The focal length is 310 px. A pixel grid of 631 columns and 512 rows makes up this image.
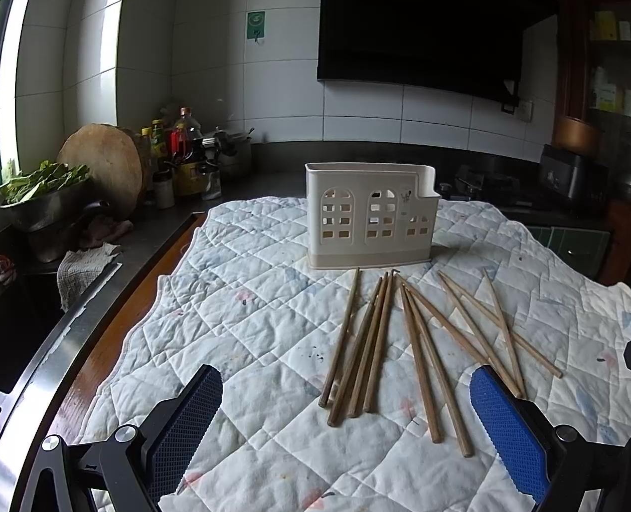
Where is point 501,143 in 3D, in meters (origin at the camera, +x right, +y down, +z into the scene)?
(0.860, -0.558, 1.209)

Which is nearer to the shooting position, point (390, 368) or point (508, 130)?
point (390, 368)

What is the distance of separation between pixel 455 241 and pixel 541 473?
0.538 m

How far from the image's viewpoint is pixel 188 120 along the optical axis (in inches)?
33.48

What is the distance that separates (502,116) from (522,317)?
1.257 metres

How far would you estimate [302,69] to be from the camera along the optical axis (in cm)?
108.7

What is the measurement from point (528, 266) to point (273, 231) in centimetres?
47.3

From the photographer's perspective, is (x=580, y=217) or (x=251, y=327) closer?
(x=251, y=327)

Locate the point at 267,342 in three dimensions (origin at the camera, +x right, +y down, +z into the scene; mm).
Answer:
(-51, 89, 310)

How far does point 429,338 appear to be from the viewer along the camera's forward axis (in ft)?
0.969

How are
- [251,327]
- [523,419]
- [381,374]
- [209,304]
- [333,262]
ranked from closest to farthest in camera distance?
[523,419] < [381,374] < [251,327] < [209,304] < [333,262]

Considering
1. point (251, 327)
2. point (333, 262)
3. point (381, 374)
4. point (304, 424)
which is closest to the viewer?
point (304, 424)

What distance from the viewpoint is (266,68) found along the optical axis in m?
1.080

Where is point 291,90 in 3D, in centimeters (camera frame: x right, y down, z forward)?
(-11.2, -67.2, 112.7)

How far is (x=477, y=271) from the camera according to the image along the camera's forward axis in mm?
434

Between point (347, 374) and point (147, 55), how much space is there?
1207 mm

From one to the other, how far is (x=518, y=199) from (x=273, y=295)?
981 millimetres

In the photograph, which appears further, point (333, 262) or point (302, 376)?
point (333, 262)

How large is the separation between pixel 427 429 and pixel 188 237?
56.2 centimetres

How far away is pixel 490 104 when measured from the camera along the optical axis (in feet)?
3.696

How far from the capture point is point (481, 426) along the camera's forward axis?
199 millimetres

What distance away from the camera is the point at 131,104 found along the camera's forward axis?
0.804 meters

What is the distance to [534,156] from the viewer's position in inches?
48.16
